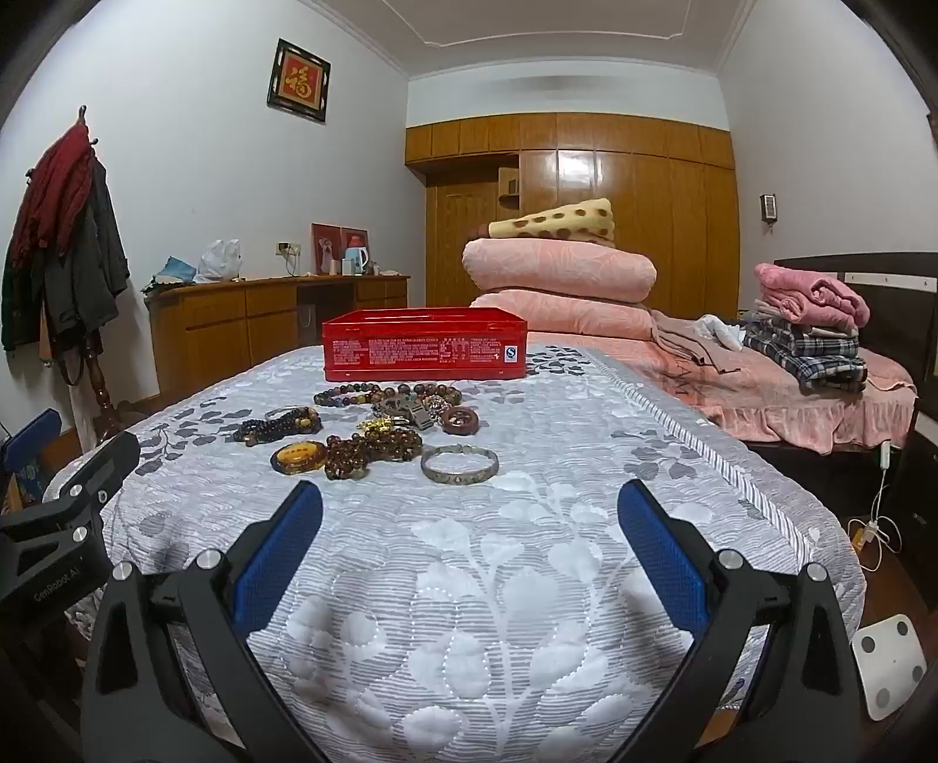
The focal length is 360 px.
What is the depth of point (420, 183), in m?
3.905
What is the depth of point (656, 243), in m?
2.966
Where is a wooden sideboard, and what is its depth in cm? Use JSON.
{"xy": [210, 332], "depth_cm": 135.5}
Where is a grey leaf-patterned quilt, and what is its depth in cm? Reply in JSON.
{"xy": [490, 621], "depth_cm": 10.9}
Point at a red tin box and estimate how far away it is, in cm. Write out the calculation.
Location: (425, 343)
Opposite edges: (324, 345), (525, 342)
Size in pixels = sqrt((525 - 324)^2 + (345 - 342)^2) = 201 px
Physical size: about 23.6 cm
Depth = focal length * physical size / size in pixels = 360 * 23.6 / 201 = 42.3 cm
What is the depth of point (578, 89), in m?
2.725
